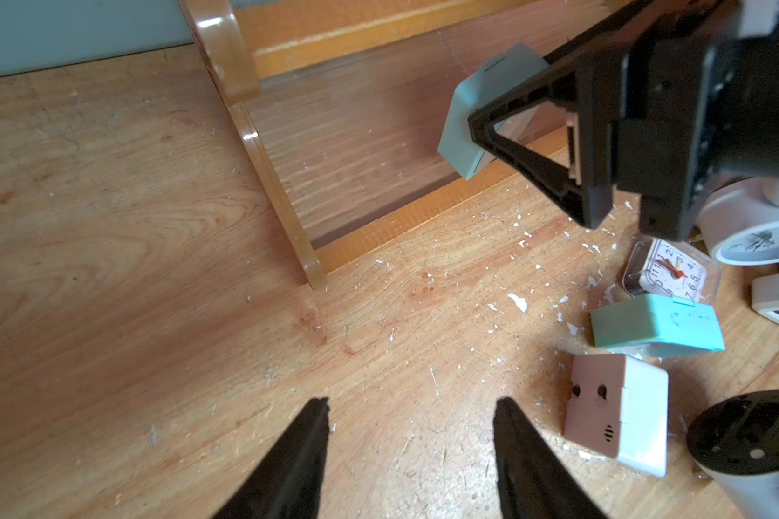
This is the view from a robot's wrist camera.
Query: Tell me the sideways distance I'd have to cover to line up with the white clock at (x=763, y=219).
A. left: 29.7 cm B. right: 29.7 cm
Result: B. right: 29.7 cm
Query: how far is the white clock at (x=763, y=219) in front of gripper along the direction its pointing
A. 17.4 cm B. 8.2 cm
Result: A. 17.4 cm
